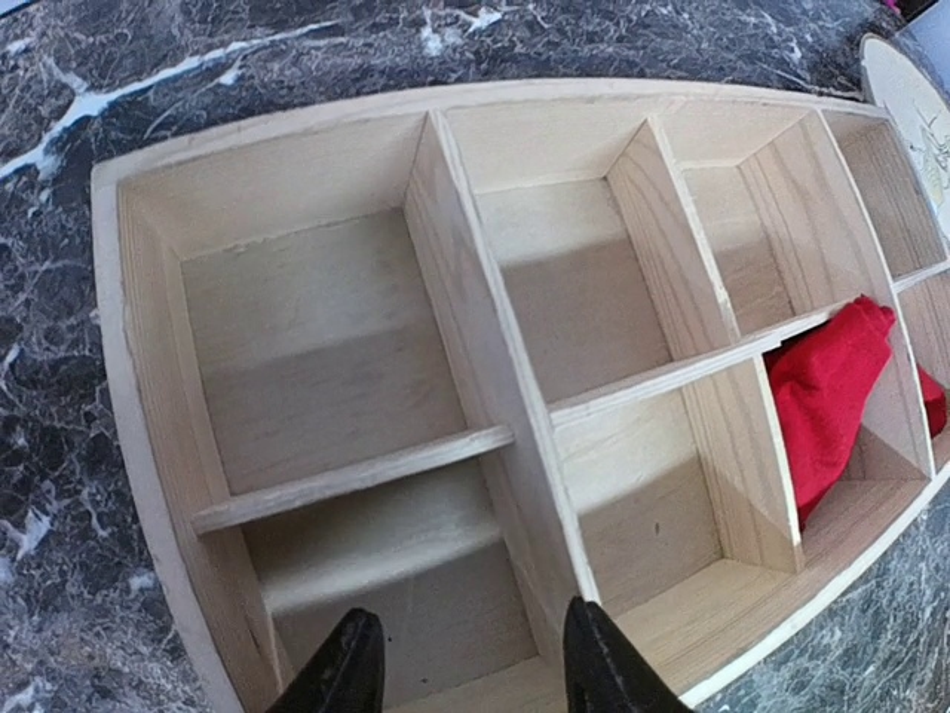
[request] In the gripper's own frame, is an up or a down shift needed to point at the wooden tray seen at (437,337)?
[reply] up
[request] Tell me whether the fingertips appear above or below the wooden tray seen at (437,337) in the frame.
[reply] below
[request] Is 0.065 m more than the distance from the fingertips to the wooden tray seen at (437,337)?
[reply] no
